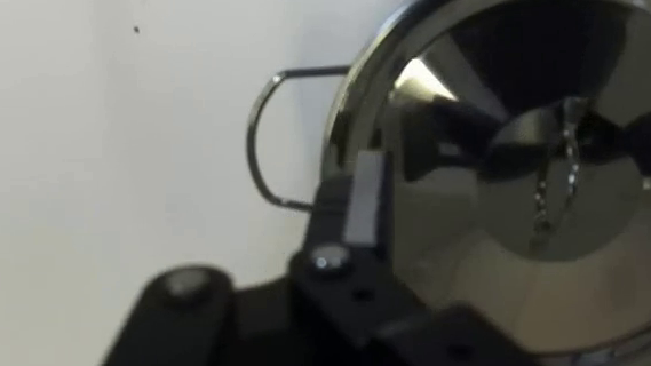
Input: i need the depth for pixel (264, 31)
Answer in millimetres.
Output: Close to 239 millimetres.
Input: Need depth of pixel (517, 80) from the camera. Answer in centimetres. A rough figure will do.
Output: The camera is 19 centimetres from pixel (517, 80).
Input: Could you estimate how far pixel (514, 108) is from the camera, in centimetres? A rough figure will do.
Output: About 19 centimetres from the camera.
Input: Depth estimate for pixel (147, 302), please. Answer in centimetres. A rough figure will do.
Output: It's roughly 11 centimetres from the lens.
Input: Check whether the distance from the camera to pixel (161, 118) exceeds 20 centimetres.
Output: yes
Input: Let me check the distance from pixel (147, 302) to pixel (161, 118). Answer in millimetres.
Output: Straight line: 143 millimetres.
